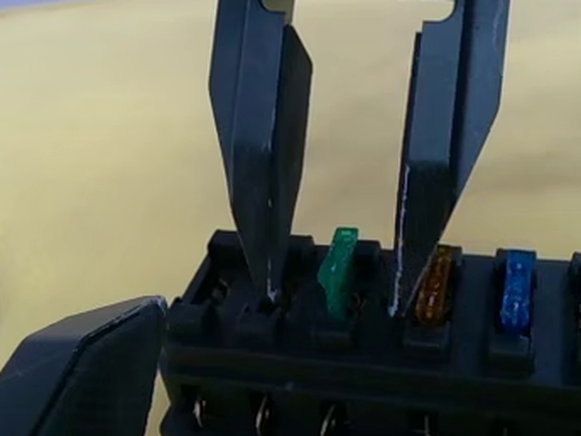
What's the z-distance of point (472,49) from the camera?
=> 11.5 centimeters
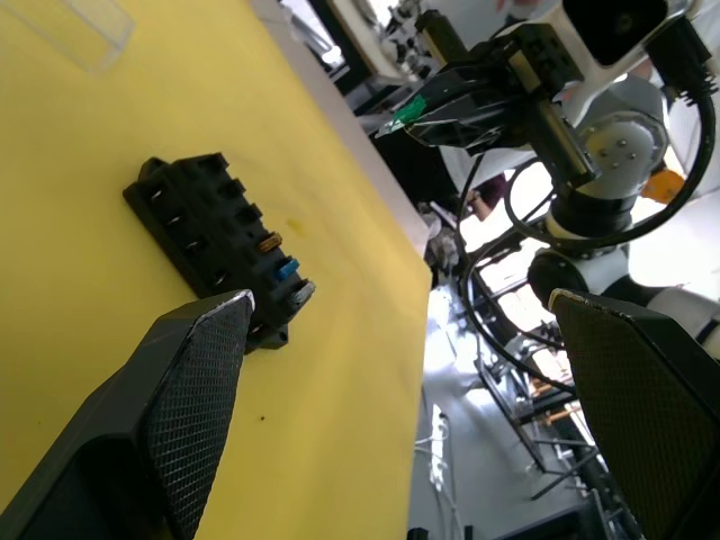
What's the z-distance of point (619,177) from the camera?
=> 28.4 centimeters
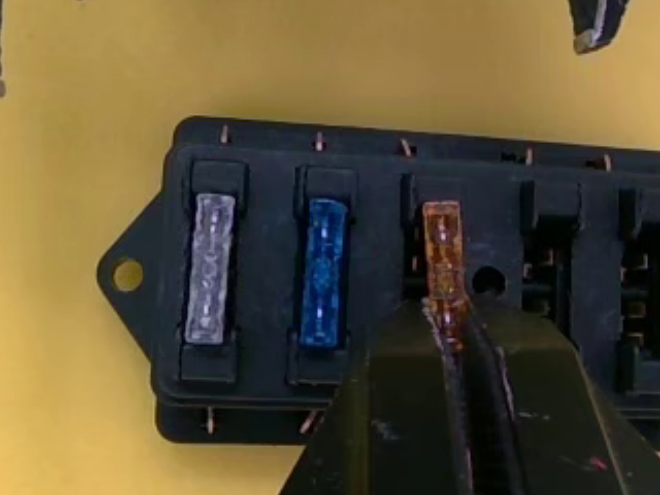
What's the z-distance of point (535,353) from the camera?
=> 7.7 centimeters
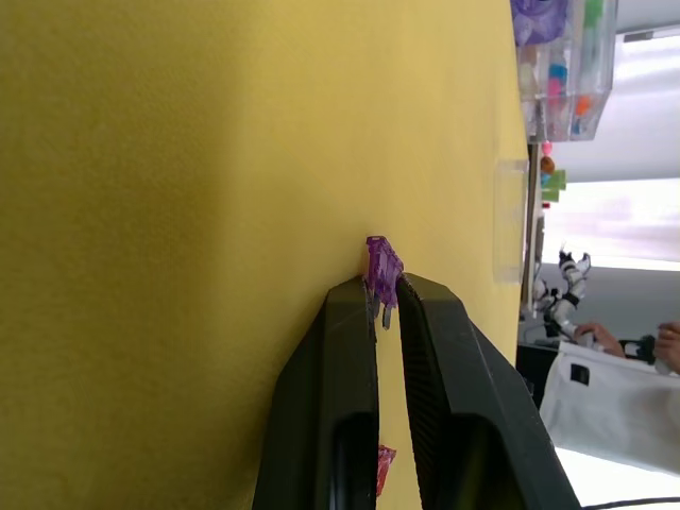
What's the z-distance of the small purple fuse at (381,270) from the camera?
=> 9.9 centimeters
